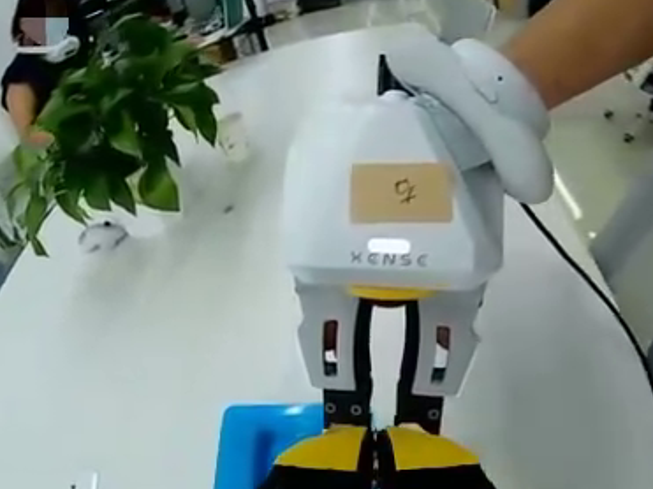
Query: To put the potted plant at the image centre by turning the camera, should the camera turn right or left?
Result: left
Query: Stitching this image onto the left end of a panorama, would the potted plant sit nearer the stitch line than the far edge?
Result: no
